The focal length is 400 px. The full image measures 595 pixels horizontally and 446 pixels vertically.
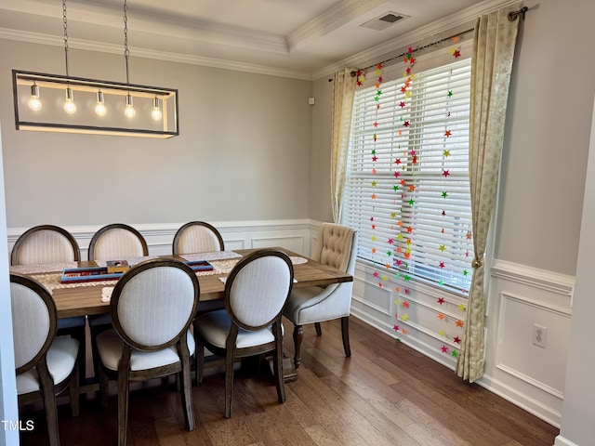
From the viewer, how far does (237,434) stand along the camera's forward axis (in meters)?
2.28

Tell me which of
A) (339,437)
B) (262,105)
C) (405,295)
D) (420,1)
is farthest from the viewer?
(262,105)

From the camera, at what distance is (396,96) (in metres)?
3.63

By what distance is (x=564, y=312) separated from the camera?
7.79 feet

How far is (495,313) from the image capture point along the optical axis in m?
2.78

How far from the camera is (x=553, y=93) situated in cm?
241

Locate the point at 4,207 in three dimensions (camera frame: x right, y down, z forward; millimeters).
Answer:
(-893, -47, 1220)

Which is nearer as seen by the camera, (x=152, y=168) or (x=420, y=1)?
(x=420, y=1)

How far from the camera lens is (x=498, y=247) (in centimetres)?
275

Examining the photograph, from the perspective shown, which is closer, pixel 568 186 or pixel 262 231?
pixel 568 186

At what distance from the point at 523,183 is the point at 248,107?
9.90 ft

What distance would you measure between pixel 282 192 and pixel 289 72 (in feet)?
4.66

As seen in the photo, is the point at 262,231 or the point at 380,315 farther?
the point at 262,231

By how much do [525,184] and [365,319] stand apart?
82.9 inches

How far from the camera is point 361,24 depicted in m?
3.26

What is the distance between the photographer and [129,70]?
13.0 feet

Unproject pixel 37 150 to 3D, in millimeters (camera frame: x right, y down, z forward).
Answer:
(-2417, -670, 3729)

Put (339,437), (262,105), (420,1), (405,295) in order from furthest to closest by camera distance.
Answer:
(262,105)
(405,295)
(420,1)
(339,437)

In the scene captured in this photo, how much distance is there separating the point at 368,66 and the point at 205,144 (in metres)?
1.89

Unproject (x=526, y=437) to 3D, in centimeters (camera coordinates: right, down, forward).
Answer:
(132, 124, 231)

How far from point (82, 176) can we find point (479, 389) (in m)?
3.90

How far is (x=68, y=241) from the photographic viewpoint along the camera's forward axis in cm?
313

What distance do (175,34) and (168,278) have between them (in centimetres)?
255
